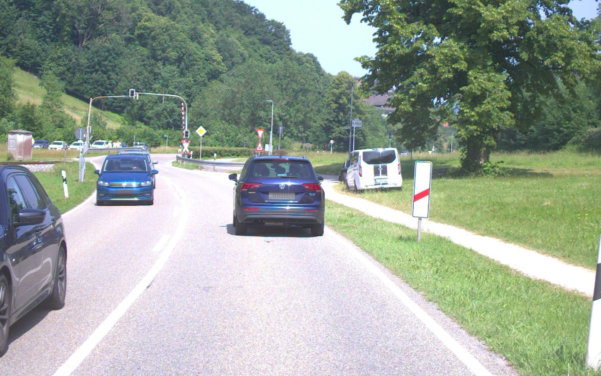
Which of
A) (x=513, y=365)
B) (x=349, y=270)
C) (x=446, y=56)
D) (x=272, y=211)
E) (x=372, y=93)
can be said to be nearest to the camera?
(x=513, y=365)

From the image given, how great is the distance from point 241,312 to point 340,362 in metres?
2.96

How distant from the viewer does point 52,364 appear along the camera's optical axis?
898 cm

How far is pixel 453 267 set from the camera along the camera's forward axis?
16839 millimetres

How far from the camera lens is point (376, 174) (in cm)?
4934

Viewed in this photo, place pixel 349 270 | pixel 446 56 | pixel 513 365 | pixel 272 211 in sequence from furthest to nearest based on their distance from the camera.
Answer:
pixel 446 56, pixel 272 211, pixel 349 270, pixel 513 365

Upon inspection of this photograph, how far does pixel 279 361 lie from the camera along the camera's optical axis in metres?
9.13

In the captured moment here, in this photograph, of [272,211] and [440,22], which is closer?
[272,211]

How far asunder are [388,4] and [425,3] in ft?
11.0

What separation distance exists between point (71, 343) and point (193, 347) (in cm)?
105

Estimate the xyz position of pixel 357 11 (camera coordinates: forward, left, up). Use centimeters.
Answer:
(6614, -320, 981)

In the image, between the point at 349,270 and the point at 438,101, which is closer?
the point at 349,270

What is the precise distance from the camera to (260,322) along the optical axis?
37.0 feet

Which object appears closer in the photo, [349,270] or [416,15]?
[349,270]

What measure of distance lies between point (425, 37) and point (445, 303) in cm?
4856

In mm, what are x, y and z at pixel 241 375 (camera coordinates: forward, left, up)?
(8519, 423, -1345)

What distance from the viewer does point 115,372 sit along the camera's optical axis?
8588mm

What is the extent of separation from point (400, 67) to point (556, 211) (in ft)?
111

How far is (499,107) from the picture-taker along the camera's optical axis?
56930mm

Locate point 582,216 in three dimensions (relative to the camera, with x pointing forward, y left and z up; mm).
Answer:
(29302, -7016, -706)

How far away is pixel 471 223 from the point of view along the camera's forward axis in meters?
29.7

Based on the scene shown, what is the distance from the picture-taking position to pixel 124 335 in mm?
10352

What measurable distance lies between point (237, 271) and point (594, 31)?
50.6 m
